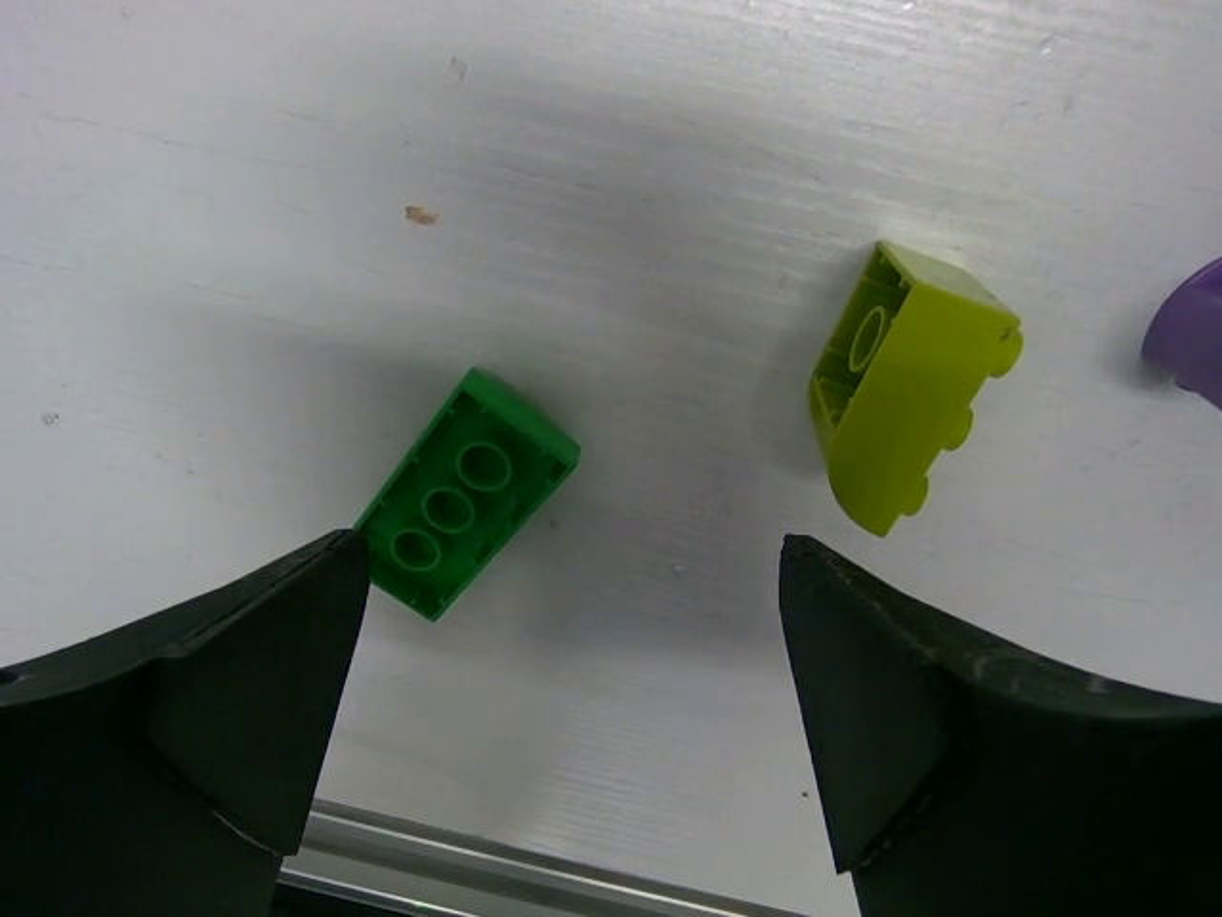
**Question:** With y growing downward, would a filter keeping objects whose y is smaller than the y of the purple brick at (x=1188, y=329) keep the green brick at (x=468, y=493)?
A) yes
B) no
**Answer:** B

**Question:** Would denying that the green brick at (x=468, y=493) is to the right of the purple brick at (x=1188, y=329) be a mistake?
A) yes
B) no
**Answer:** B

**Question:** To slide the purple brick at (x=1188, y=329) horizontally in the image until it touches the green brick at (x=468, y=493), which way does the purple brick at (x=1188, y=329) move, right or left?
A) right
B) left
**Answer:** B

